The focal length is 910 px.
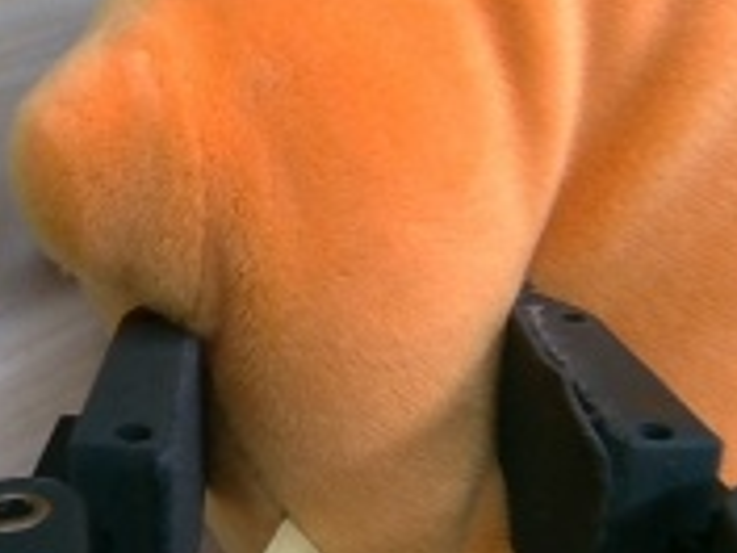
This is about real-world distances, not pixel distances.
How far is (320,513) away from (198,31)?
51mm

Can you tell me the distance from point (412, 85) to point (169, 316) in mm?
40

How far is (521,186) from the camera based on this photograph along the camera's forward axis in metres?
0.109

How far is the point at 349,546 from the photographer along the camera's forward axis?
94 mm

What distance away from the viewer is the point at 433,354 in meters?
0.093

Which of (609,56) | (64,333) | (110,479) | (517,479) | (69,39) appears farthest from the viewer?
(69,39)

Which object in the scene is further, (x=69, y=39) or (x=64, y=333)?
(x=69, y=39)

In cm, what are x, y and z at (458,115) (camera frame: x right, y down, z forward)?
(1.0, -1.9, 11.0)

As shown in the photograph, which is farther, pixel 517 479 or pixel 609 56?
pixel 609 56

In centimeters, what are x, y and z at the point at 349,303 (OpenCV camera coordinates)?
(-0.2, 0.3, 9.1)

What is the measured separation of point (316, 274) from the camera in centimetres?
9.0

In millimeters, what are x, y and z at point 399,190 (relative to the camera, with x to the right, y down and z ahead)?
(3, -10, 109)

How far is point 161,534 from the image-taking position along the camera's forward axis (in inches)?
2.86

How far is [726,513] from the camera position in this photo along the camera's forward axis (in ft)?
0.235

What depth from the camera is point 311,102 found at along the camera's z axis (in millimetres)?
106

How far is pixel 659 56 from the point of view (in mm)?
116

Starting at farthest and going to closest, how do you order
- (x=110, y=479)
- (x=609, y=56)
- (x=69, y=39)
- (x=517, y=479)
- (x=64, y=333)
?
(x=69, y=39) > (x=64, y=333) > (x=609, y=56) > (x=517, y=479) > (x=110, y=479)

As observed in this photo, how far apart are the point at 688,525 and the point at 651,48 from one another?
63mm

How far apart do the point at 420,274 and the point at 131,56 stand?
0.121 ft

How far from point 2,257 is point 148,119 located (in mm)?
73

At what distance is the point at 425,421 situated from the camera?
0.094m
